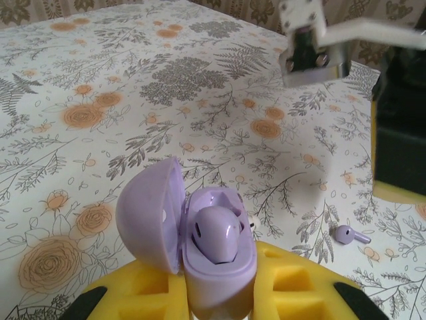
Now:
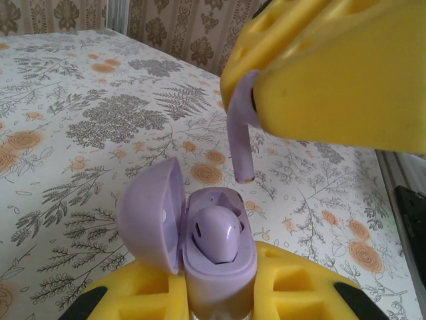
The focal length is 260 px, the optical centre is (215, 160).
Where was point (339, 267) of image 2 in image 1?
[402, 221]
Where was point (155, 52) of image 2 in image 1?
[214, 13]
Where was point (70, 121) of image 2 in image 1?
[142, 82]
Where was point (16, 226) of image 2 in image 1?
[109, 166]
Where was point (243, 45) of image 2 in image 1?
moved
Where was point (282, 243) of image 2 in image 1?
[339, 194]
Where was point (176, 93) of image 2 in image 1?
[235, 52]
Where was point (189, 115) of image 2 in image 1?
[248, 74]
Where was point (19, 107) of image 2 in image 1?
[102, 72]
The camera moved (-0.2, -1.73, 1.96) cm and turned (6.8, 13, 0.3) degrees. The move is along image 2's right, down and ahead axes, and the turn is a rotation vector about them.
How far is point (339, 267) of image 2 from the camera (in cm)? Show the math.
Match in image 1: (402, 221)
Lens distortion: small
Without the rotation = (402, 221) rotated by (-6.8, -13, -0.3) degrees = (329, 244)
Parallax in y = 244 - 267 = -23 px
Pixels from centre = 244 - 160 = 84 px
Depth = (focal length * move down - pixels from centre * move ahead) / parallax = (260 * (-1.73) - 84 * 1.96) / (-23) = (-449.8 - 164.64) / (-23) = -614.44 / (-23) = 26.7 cm
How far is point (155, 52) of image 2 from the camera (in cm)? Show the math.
Match in image 1: (214, 13)
Lens distortion: small
Without the rotation = (214, 13) rotated by (-6.8, -13, -0.3) degrees = (155, 48)
Parallax in y = 48 - 52 = -4 px, too small to triangulate
Depth by eye ~ 62.4 cm
